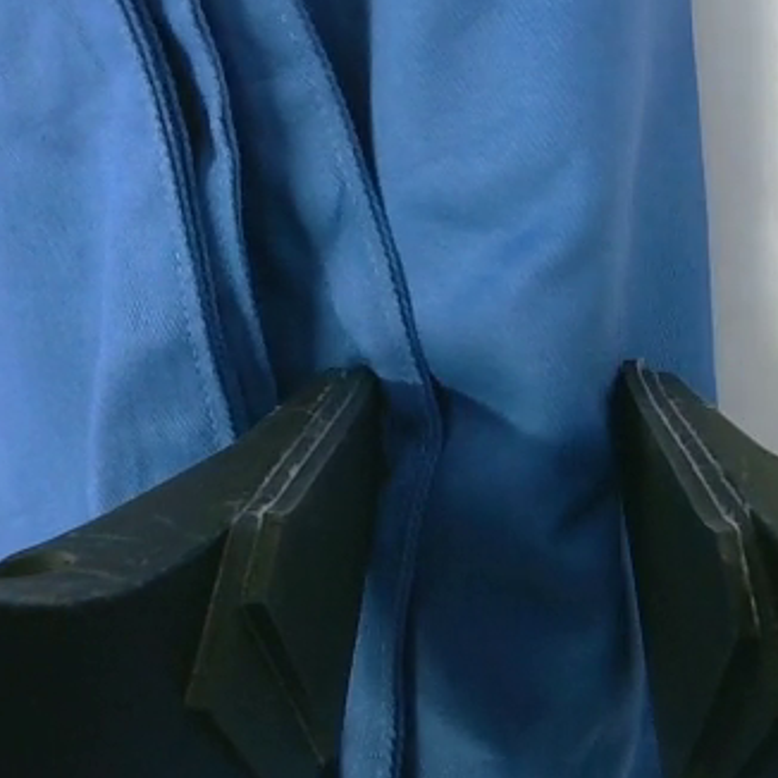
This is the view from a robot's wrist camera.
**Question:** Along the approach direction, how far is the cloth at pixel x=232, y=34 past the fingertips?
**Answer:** 2.5 cm.

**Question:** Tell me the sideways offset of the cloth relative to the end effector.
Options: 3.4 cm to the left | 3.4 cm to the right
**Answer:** 3.4 cm to the left

